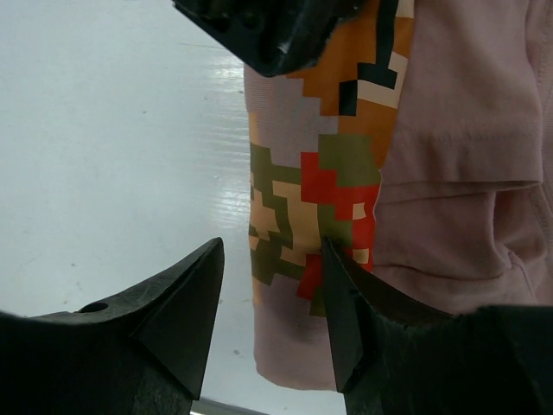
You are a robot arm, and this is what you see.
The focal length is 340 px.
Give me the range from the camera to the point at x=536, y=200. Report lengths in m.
About 0.153 m

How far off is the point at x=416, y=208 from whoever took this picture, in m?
About 0.167 m

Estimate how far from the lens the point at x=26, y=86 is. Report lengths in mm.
About 227 mm

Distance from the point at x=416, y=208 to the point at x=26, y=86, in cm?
About 26.0 cm

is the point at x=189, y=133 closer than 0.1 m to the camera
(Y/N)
N

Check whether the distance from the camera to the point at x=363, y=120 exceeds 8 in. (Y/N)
N

